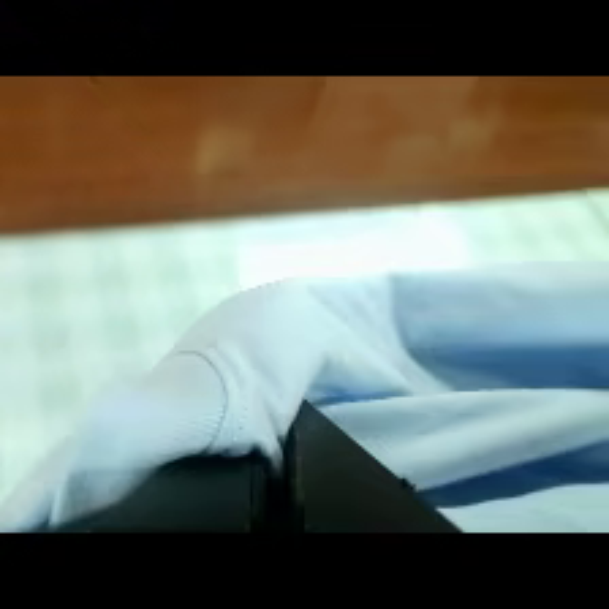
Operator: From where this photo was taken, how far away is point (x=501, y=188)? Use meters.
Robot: 1.006 meters
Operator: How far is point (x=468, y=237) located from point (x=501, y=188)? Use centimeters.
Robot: 13.4 centimeters
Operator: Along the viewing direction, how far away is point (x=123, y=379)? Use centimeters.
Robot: 69.3 centimeters
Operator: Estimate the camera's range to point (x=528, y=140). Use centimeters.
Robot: 102.4 centimeters
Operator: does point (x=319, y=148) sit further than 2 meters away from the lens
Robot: no
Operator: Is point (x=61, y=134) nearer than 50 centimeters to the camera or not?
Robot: no
